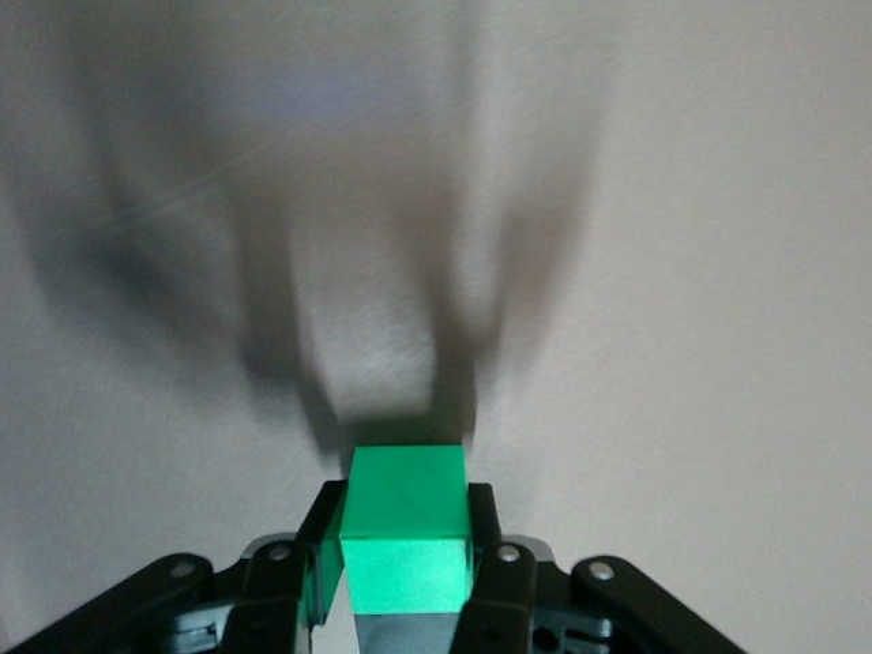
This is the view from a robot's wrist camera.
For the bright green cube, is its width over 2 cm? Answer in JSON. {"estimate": true}
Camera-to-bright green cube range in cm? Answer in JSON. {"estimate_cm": 13.1}
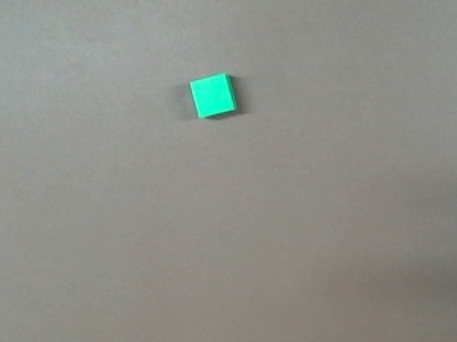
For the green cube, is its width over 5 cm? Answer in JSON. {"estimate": false}
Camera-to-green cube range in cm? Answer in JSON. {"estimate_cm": 54.8}
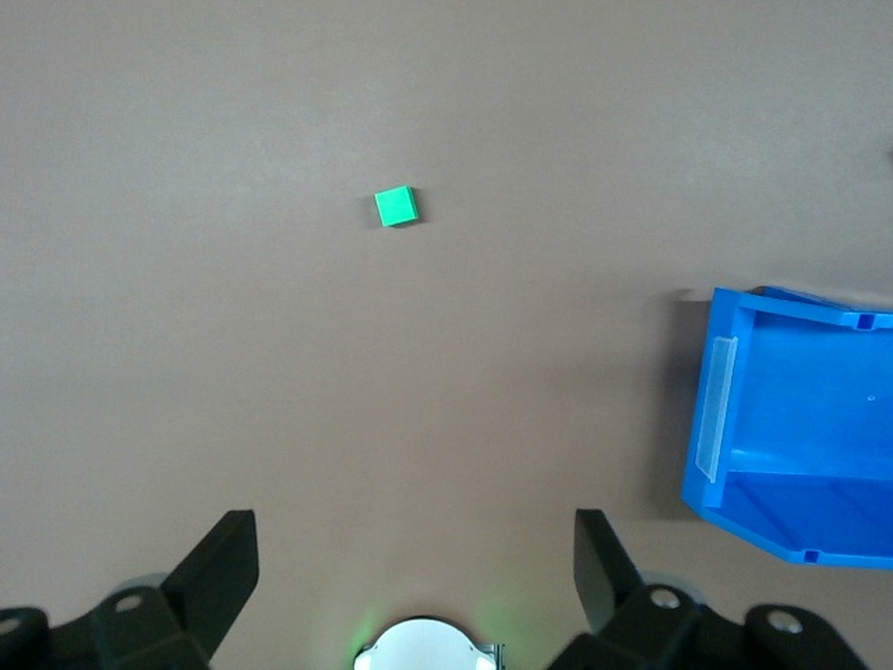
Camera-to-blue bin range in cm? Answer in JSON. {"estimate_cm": 62.6}
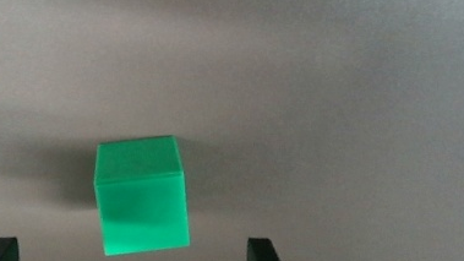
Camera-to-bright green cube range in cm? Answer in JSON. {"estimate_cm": 17.7}
